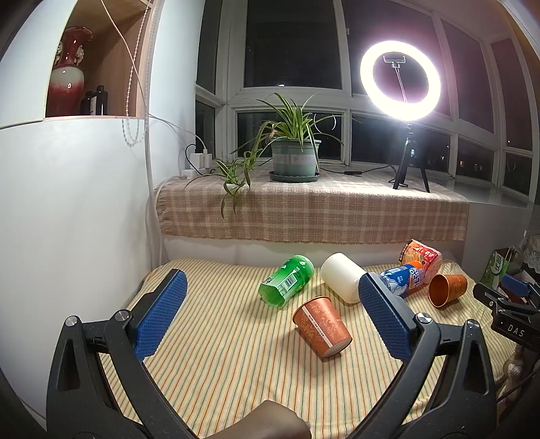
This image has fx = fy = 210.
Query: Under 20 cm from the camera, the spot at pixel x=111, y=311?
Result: Nope.
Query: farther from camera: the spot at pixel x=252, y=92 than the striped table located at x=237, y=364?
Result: Yep.
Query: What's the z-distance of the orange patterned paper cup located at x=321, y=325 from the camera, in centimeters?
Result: 26.3 cm.
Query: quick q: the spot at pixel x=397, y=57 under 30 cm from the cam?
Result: Nope.
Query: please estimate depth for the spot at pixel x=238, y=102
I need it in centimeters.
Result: 107.4 cm.
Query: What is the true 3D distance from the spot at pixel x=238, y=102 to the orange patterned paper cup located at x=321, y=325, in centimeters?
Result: 117.2 cm.
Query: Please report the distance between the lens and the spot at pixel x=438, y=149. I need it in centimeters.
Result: 106.5 cm.
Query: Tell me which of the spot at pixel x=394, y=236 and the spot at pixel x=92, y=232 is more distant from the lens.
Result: The spot at pixel x=394, y=236.
